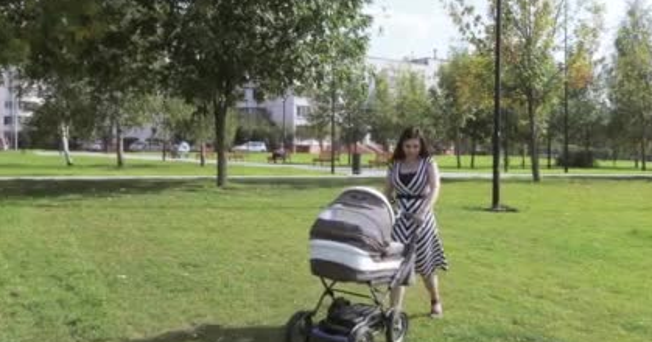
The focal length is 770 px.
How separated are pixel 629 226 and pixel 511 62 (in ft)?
59.9

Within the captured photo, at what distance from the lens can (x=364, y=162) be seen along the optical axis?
2395 inches

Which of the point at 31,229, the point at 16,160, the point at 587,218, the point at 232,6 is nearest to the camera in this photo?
the point at 31,229

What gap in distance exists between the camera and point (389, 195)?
6.76m

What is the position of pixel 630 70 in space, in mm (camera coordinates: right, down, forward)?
(16058, -5293, 39825)

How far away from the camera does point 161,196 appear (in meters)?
18.7

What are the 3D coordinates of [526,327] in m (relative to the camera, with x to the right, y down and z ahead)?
(1.79, 1.39, 6.74)

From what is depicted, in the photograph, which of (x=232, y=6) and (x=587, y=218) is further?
(x=232, y=6)

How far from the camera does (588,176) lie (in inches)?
1454

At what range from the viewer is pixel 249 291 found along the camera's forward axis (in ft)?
26.4

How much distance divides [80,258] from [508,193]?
1671 centimetres

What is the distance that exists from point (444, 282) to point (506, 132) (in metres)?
50.0

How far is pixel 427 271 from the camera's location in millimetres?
6639

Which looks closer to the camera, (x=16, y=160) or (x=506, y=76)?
(x=506, y=76)

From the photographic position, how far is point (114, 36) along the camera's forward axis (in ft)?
73.6

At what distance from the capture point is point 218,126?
23.4 meters

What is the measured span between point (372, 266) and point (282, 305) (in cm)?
222

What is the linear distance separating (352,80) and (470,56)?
48.5 ft

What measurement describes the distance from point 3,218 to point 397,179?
30.0ft

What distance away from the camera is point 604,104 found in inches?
2643

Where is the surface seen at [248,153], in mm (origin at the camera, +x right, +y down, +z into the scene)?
(-7982, -1833, 79944)

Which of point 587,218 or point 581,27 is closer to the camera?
point 587,218

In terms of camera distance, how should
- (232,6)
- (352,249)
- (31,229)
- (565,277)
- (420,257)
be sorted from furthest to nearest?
(232,6) → (31,229) → (565,277) → (420,257) → (352,249)
